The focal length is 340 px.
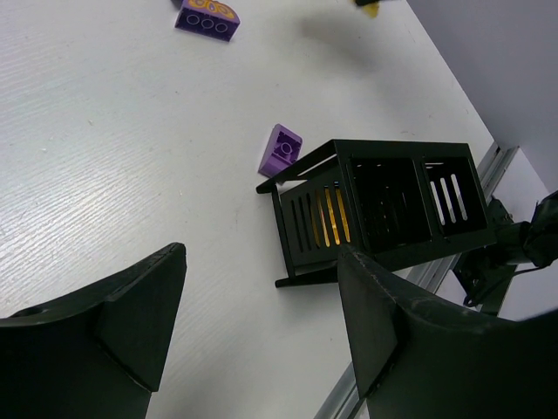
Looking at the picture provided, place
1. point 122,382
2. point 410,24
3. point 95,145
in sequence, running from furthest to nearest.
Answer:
point 410,24, point 95,145, point 122,382

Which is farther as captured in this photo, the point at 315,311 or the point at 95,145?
the point at 315,311

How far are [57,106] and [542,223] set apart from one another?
0.578 m

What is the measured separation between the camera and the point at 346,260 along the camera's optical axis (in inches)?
5.17

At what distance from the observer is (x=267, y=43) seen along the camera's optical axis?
0.426m

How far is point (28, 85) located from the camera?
28.2cm

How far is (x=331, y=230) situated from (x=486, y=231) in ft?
0.556

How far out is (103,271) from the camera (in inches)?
10.91

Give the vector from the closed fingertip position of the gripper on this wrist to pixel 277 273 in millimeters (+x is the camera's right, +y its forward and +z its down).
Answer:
(11, 208, 46)

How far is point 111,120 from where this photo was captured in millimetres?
309

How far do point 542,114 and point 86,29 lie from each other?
29.96 inches

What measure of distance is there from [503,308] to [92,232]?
59.5cm

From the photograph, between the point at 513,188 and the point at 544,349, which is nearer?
the point at 544,349

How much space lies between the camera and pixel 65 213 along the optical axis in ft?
0.897

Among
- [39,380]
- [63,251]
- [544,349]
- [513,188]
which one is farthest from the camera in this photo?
[513,188]

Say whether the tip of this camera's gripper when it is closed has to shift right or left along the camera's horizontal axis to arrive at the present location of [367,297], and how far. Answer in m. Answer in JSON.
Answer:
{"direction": "right", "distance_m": 0.033}

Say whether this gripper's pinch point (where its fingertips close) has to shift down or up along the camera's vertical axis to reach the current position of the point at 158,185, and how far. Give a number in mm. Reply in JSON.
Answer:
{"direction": "up", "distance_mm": 42}

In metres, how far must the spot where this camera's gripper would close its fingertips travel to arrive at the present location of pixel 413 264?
0.172

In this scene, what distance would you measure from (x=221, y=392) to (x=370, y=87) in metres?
0.445

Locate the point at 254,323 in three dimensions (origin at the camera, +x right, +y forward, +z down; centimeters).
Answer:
(-1.8, 33.1, 10.7)

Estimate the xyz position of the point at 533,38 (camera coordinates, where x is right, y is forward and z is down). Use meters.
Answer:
(0.454, 0.590, -0.302)

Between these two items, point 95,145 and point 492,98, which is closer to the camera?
point 95,145

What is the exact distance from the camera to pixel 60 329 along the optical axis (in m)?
0.064

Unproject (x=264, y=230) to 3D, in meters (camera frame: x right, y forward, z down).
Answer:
(-0.008, 0.361, 0.018)

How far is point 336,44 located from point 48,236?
43.9cm

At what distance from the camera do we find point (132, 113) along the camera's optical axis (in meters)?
0.320

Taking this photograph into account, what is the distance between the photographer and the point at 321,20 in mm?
488
